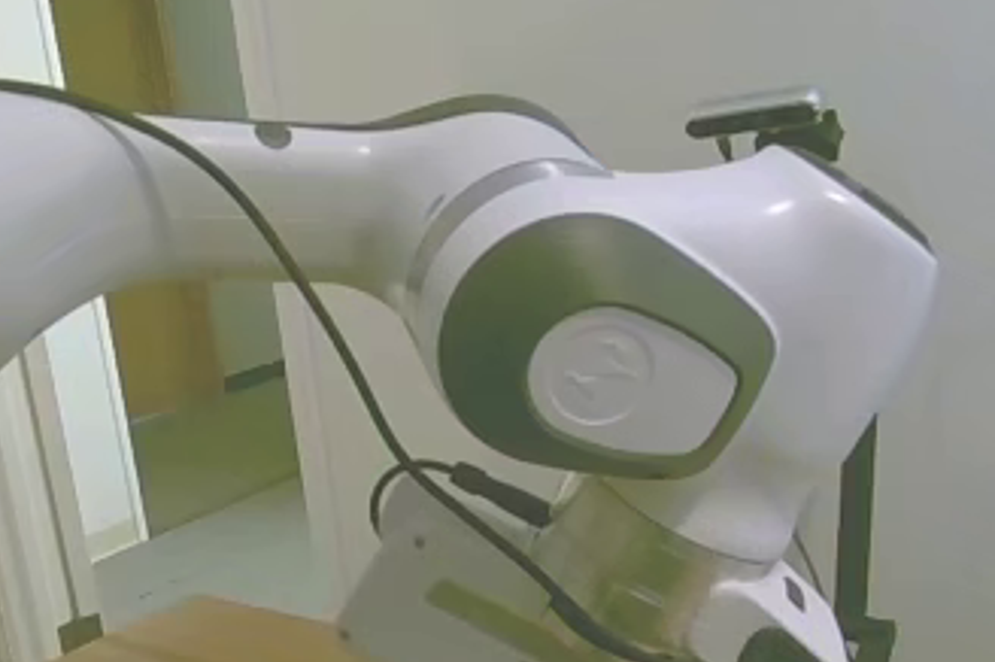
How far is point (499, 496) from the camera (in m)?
0.48
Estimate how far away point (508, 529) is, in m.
0.49
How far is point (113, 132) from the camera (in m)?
0.41
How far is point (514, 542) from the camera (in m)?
0.48
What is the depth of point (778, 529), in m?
0.43
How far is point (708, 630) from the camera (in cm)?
44.0
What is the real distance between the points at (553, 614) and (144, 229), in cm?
21.6
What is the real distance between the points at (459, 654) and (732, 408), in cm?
16.6
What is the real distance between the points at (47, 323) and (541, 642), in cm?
23.2
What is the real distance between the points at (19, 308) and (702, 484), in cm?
23.7
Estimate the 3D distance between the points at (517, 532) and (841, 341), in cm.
14.9
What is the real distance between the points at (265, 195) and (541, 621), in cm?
20.0
